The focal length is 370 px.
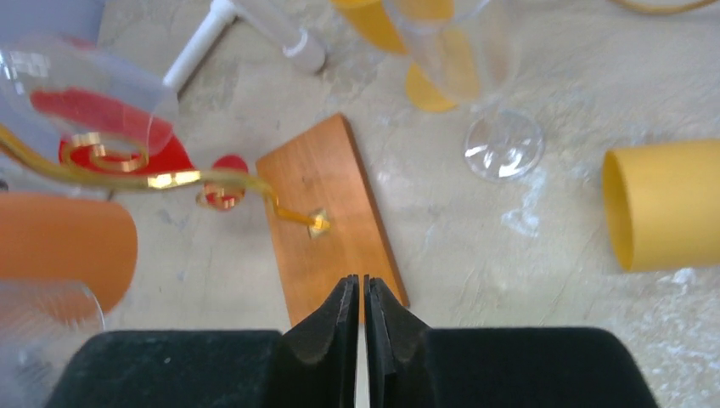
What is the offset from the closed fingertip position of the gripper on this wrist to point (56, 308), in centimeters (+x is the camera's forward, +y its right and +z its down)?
(0.3, -12.7, 1.5)

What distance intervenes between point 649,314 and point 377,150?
0.27 metres

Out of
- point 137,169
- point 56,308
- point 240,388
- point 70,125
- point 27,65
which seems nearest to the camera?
point 240,388

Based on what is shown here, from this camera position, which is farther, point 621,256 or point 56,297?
point 621,256

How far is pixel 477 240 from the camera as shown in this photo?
0.32m

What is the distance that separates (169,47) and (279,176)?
0.36 metres

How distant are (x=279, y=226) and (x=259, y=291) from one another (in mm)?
83

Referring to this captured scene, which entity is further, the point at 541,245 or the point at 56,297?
the point at 541,245

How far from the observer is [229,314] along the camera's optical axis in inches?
16.93

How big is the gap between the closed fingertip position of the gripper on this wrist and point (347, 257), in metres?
0.21

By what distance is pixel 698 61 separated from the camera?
277mm

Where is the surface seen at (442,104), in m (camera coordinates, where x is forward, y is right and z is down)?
(0.359, 0.074, -0.101)

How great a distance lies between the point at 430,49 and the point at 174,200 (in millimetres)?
461

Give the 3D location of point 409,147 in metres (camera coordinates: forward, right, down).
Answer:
(0.369, 0.043, -0.061)

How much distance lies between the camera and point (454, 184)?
34.2 cm

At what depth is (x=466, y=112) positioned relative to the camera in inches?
13.78

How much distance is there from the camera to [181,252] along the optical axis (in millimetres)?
485

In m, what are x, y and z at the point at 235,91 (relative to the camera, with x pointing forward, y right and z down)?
(0.498, -0.178, -0.159)

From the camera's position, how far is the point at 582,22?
1.047ft

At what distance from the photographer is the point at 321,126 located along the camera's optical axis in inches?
15.58

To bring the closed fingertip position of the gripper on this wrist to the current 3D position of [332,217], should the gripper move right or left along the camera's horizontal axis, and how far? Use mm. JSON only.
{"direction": "left", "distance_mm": 33}

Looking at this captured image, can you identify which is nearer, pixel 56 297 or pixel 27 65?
pixel 56 297

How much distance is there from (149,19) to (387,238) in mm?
604

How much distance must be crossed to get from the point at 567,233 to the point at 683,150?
10.1 centimetres

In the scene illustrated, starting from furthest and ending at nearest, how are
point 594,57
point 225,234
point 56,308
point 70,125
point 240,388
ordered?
1. point 225,234
2. point 594,57
3. point 70,125
4. point 56,308
5. point 240,388

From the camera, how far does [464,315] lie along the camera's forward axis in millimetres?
316

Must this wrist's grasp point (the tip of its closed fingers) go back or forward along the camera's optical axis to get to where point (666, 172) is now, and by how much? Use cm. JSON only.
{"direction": "forward", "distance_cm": 6.0}
